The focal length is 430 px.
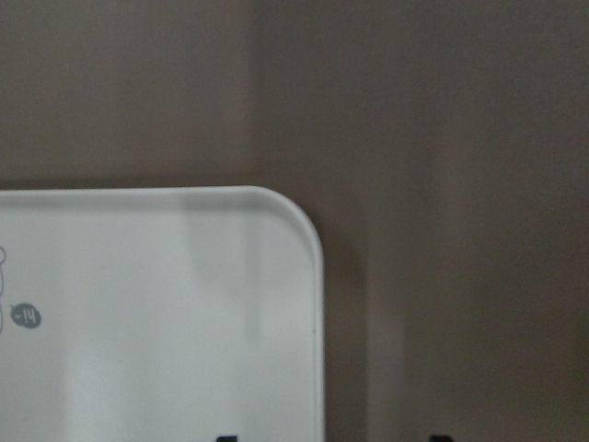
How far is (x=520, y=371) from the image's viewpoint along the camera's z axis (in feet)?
0.55

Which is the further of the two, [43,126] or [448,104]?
[43,126]

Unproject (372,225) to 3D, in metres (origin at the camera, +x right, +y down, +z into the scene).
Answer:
(0.033, 0.002, 0.185)

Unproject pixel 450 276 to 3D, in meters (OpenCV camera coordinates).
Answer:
(0.064, 0.024, 0.175)

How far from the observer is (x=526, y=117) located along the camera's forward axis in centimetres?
16.0

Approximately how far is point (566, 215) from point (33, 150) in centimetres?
25.5

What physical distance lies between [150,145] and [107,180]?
30 millimetres

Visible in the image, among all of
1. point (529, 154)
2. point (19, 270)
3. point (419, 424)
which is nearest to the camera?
point (529, 154)

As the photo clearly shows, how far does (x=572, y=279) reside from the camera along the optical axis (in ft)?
0.52

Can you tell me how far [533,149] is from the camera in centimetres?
16.0

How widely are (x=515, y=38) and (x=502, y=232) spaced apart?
7.3 centimetres

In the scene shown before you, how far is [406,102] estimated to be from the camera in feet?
0.58

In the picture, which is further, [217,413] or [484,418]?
[217,413]

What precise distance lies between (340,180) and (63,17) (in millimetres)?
172

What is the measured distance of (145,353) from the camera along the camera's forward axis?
209 millimetres

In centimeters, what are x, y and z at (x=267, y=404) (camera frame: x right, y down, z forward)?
(-1.3, 8.7, 20.0)

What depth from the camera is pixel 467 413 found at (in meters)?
0.18

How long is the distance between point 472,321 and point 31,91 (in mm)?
248

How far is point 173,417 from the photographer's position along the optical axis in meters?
0.21

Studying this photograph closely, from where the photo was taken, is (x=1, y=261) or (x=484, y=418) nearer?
(x=484, y=418)

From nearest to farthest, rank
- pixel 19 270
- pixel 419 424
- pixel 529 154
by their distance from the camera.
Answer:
pixel 529 154 → pixel 419 424 → pixel 19 270

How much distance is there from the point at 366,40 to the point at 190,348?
16.2cm

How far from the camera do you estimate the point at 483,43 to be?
163mm
